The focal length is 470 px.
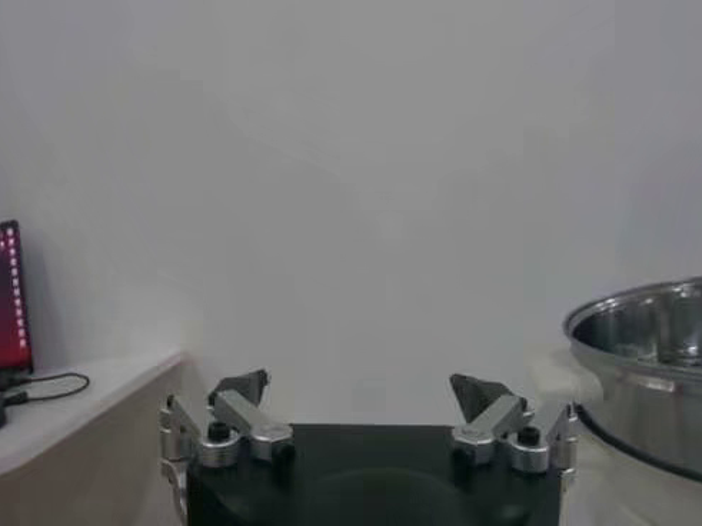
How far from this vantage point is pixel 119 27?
723 mm

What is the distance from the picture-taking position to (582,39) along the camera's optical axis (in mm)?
609

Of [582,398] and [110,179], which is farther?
[110,179]

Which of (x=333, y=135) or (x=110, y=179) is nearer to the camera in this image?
(x=333, y=135)

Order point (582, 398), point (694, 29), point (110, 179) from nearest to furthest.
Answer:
point (582, 398) < point (694, 29) < point (110, 179)

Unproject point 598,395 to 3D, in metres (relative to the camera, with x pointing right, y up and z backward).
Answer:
(0.187, -0.100, -0.356)

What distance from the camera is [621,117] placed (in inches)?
24.04

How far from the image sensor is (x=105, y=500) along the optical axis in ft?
2.659

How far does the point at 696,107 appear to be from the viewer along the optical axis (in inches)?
23.30

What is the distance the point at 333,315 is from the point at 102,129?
0.477 meters

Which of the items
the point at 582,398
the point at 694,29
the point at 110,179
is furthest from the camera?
the point at 110,179

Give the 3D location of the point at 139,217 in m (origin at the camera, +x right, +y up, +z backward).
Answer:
(-0.342, 0.073, -0.751)

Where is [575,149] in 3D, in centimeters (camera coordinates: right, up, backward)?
(29.7, 15.0, -62.5)

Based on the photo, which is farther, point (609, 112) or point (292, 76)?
point (292, 76)

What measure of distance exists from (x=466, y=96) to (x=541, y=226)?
0.204 metres

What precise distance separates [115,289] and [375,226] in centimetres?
44.6

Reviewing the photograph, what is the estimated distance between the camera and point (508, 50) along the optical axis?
0.628m

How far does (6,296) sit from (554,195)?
2.821 feet

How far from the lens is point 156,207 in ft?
2.440

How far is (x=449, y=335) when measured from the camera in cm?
68.6

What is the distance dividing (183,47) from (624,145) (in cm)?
64.1

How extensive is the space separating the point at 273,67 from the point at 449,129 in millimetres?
272

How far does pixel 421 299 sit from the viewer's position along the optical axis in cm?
68.7
